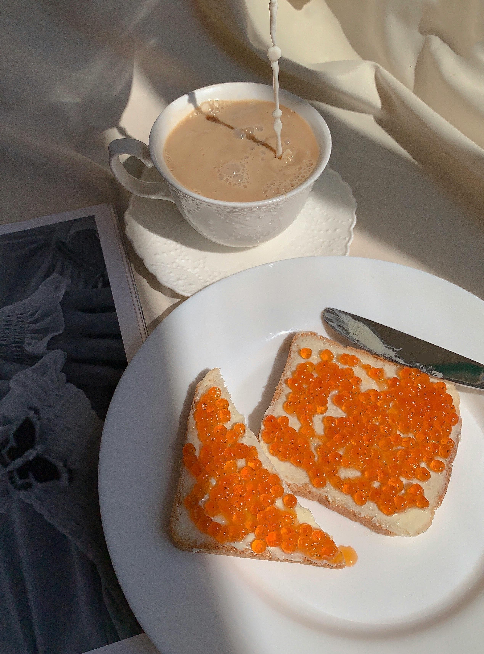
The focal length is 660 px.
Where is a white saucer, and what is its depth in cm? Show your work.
Position in the image: (220, 262)
Edges: (136, 250), (355, 221)
Size in the image = √((355 − 136)² + (250 − 221)²) = 221 px
Real size ≈ 13.3 cm
Distance = focal length × real size / size in the image = 660 × 13.3 / 221 = 39.7 cm
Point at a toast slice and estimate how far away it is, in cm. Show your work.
Position in the image: (370, 431)
Edges: (283, 371), (442, 498)
Size in the image = √((442 − 283)² + (498 − 371)²) = 203 px
Real size ≈ 10.3 cm
Distance = focal length × real size / size in the image = 660 × 10.3 / 203 = 33.5 cm
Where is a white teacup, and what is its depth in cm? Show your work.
Position in the image: (211, 209)
Edges: (109, 158), (313, 182)
Size in the image = √((313 − 109)² + (182 − 158)²) = 205 px
Real size ≈ 11.5 cm
Distance = focal length × real size / size in the image = 660 × 11.5 / 205 = 37.0 cm
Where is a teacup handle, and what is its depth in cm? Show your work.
Position in the image: (128, 178)
Edges: (112, 140), (170, 201)
Size in the image = √((170 − 112)² + (201 − 140)²) = 84 px
Real size ≈ 4.8 cm
Distance = focal length × real size / size in the image = 660 × 4.8 / 84 = 37.7 cm
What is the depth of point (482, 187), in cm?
41.3
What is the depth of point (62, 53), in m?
0.486
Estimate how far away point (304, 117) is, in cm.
37.8
